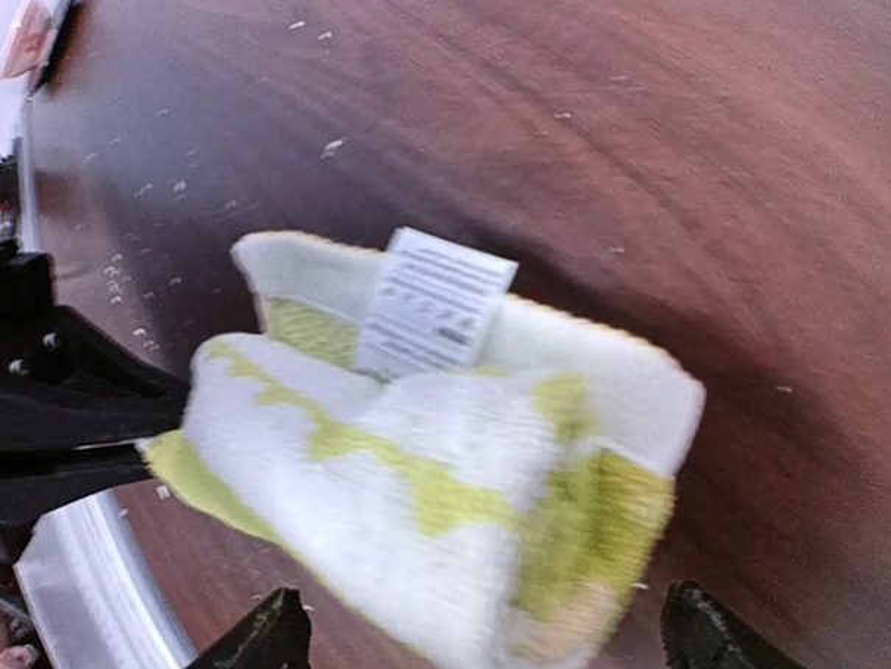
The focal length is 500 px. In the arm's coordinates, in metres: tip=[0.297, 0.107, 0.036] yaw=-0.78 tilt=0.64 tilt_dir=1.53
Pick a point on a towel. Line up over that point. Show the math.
Towel: pixel (482, 509)
Going straight down, the gripper lands at: (486, 618)
Error right in the image ~ 0.007 m
Error up in the image ~ 0.029 m
Image right, in the arm's axes = (cos(yaw), sin(yaw)) = (cos(-0.78), sin(-0.78)) = (0.711, -0.703)
Image up, in the arm's axes = (-sin(yaw), cos(yaw)) = (0.703, 0.711)
Move = error right * image right + error up * image up = 0.007 * (0.711, -0.703) + 0.029 * (0.703, 0.711) = (0.025, 0.016) m
Goal = tip + move = (0.297, 0.107) + (0.025, 0.016) = (0.322, 0.123) m
Length of the move = sqrt(0.025**2 + 0.016**2) = 0.030 m
Lined up before moving (within 0.02 m)? 0.030 >= 0.02, so no
